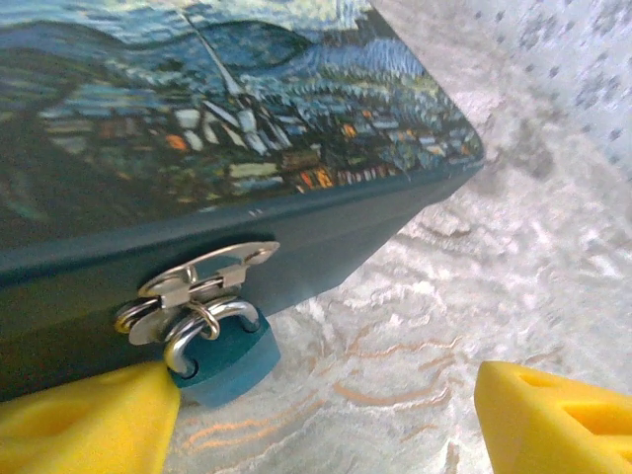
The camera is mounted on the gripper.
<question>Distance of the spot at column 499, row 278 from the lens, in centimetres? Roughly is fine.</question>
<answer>21 cm</answer>
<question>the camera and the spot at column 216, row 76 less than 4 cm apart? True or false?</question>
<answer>false</answer>
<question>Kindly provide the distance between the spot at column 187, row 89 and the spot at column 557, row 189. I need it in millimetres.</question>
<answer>344 mm</answer>
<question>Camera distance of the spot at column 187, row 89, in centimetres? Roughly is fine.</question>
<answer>7 cm</answer>
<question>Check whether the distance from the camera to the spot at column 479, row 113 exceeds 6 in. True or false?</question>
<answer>true</answer>
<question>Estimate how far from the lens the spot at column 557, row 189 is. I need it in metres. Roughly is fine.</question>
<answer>0.33 m</answer>
